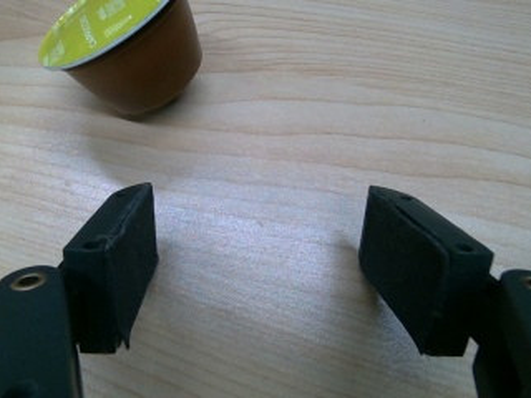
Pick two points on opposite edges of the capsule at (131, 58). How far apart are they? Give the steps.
Physical size: about 4.9 cm
Endpoints: (38, 58), (201, 58)
Size in the image = 201 - 38 = 163 px
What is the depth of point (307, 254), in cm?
10.7
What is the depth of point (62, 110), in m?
0.133
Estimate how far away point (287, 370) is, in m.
0.092
